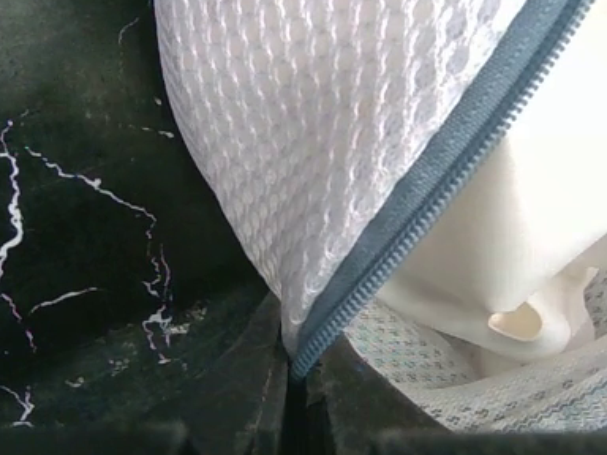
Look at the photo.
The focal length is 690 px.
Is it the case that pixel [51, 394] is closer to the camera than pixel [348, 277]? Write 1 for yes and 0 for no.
0
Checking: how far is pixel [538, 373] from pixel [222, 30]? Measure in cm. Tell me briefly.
About 9.9 centimetres, straight-line.
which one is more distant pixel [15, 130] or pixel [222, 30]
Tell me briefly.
Pixel [15, 130].
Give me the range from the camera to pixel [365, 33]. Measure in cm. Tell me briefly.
9.6 centimetres.
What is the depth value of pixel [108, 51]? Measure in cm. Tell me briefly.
Around 15.8 centimetres.
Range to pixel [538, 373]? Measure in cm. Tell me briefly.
Its depth is about 15.1 centimetres.
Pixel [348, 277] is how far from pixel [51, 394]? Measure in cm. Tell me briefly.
It's about 11.1 centimetres.
